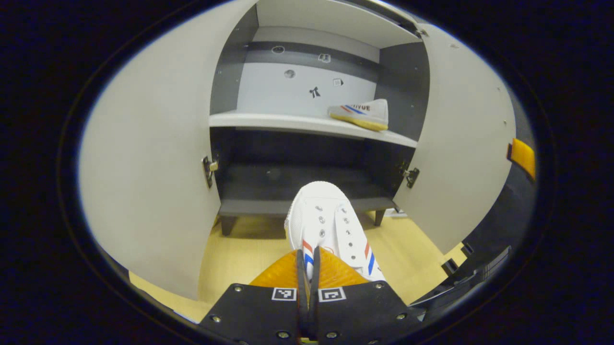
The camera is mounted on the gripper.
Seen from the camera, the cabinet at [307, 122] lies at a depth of 24 centimetres.
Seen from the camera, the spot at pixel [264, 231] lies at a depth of 37 centimetres.
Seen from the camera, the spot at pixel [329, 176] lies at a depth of 47 centimetres.
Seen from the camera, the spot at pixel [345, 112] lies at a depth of 32 centimetres.
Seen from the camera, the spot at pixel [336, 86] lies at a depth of 46 centimetres.
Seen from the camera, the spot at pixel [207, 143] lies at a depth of 21 centimetres.
